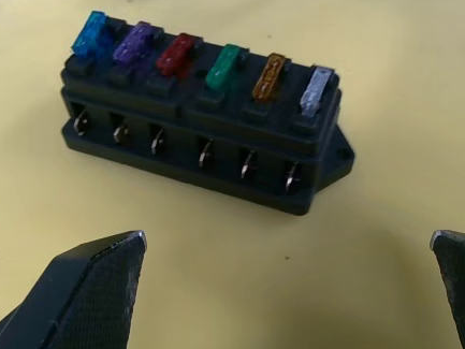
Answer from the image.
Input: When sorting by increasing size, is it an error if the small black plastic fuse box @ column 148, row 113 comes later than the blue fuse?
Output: No.
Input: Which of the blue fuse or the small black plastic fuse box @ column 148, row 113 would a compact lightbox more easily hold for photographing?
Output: The blue fuse.
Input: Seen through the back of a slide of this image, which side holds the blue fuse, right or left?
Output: Right.
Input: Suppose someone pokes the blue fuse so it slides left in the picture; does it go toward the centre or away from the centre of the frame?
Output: Away from the centre.
